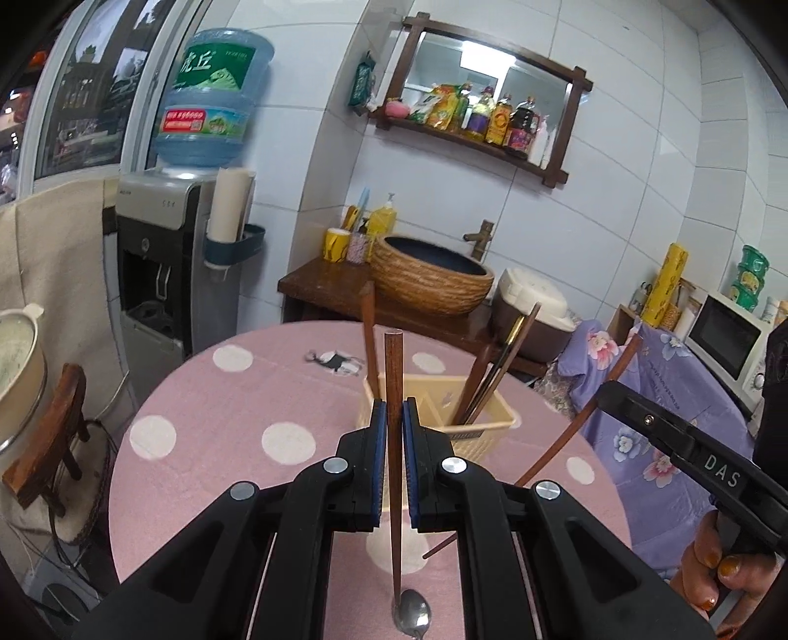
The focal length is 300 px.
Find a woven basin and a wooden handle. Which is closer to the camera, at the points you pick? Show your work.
Woven basin: pixel (433, 278), depth ≈ 75.2 cm
Wooden handle: pixel (392, 347), depth ≈ 12.3 cm
Comparison: 12.3 < 75.2
Answer: wooden handle
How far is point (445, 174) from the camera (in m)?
1.01
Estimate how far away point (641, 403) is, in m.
0.12
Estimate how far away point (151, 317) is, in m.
0.68
